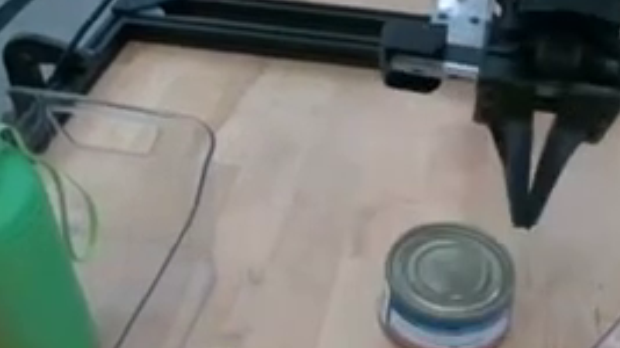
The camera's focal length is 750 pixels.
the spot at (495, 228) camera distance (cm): 53.1
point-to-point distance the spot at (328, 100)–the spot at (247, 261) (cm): 19.3
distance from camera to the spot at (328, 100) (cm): 65.3
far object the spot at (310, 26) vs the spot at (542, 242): spot at (310, 26)
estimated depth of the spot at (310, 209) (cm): 55.2
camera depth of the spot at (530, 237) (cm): 52.1
